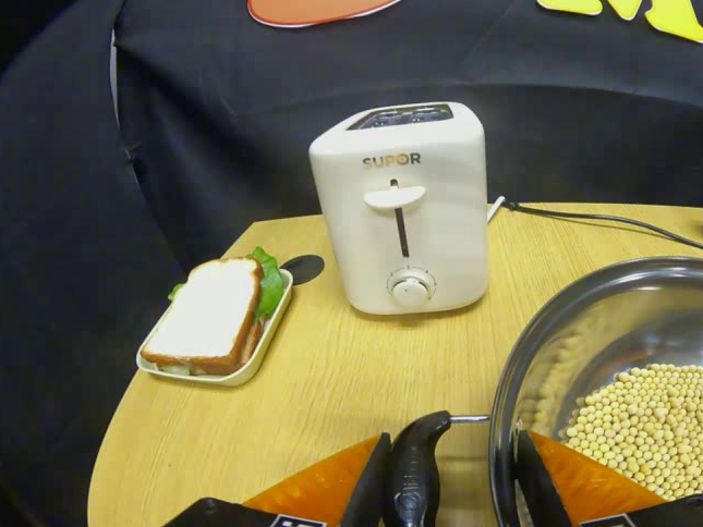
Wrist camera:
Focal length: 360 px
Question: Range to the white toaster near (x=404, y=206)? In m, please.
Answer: 0.208

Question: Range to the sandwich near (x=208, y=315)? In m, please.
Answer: 0.267

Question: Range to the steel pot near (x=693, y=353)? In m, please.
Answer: 0.136

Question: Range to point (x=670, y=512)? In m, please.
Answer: 0.036

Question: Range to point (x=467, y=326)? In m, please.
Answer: 0.242

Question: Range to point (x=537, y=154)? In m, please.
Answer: 0.446

